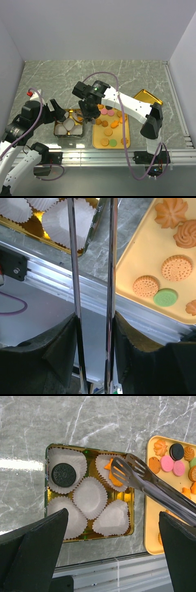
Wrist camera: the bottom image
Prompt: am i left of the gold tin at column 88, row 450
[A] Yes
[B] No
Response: [B]

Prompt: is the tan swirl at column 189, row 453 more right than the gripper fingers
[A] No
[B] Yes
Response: [B]

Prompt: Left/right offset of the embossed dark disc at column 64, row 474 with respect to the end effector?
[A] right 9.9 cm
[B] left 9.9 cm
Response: [B]

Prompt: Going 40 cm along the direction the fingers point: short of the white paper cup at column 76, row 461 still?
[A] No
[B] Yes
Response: [A]

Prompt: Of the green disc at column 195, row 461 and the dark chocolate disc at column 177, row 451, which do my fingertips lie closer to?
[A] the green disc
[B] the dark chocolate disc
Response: [B]

